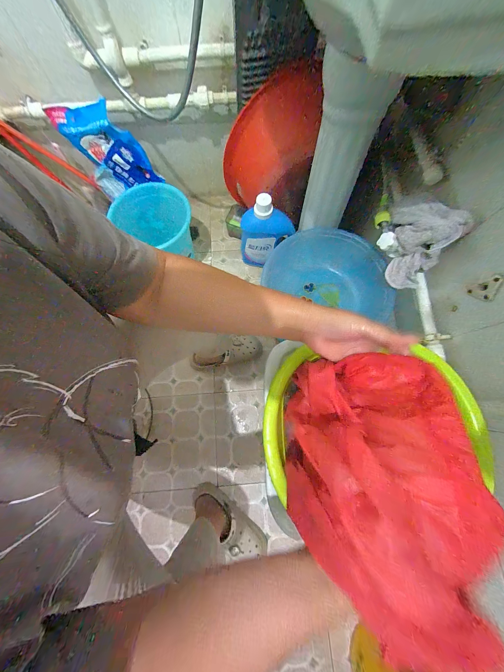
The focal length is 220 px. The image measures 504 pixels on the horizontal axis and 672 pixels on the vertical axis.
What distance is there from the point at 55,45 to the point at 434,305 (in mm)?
1154

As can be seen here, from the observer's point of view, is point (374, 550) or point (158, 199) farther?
point (158, 199)

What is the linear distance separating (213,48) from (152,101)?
0.223 meters

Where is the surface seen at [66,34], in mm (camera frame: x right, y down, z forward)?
(-444, -719, 531)

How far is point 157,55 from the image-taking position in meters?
0.591

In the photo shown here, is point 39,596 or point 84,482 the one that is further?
point 84,482

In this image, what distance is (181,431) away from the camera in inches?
31.01

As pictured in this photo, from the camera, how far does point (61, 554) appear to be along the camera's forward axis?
180 millimetres

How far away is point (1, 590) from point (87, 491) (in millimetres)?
69

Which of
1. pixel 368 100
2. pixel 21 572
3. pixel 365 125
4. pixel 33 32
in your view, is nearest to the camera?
pixel 21 572

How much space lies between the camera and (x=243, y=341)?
2.628 feet

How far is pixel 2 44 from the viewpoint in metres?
0.592

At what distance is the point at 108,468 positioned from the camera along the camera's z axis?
23.8 cm

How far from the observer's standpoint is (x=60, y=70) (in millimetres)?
636

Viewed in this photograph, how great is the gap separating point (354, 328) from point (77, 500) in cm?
33.2

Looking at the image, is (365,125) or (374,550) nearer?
(374,550)

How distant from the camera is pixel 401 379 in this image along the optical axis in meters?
0.259

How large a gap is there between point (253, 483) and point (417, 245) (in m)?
0.799

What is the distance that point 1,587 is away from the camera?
5.78 inches

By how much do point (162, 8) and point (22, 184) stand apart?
0.834 meters

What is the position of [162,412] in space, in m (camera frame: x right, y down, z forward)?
(-0.320, 0.275, 0.797)

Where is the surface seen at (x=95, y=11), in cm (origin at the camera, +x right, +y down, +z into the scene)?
(-36.3, -75.1, 51.5)

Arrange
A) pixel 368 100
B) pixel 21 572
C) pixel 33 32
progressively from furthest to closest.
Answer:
pixel 33 32 → pixel 368 100 → pixel 21 572
